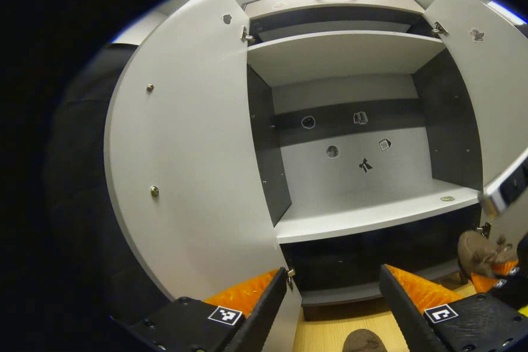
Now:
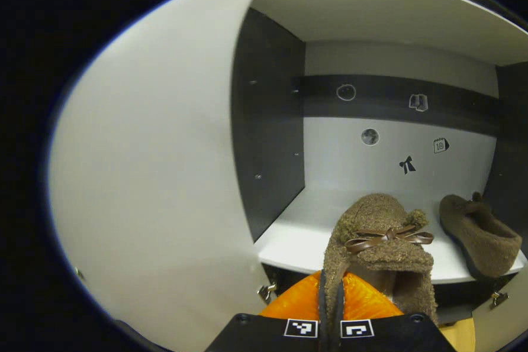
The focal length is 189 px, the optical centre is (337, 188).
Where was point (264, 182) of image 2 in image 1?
[269, 186]
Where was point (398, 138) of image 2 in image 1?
[353, 147]
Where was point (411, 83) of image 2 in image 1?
[351, 107]
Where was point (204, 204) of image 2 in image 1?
[244, 183]
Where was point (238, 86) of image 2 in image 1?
[249, 117]
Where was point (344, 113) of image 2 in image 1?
[309, 137]
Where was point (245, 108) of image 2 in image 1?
[253, 132]
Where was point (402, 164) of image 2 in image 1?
[361, 165]
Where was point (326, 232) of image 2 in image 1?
[326, 214]
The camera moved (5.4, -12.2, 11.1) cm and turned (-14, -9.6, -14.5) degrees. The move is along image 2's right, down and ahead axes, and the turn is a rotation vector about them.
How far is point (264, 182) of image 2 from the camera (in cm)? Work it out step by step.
Match in image 1: (269, 186)
Lens distortion: small
Without the rotation = (269, 186) rotated by (14, 9.6, 14.5) degrees = (309, 127)
Shift in y = 127 - 182 = -55 px
Pixels from centre = 127 - 188 = -61 px
Depth = (focal length * move down - pixels from centre * move ahead) / shift = (189 * (-12.2) - (-61) * 11.1) / (-55) = (-2305.8 - (-677.1)) / (-55) = -1628.7 / (-55) = 29.6 cm
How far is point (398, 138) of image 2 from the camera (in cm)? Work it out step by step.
Match in image 1: (353, 147)
Lens distortion: too large to triangulate
Depth ~ 40.4 cm
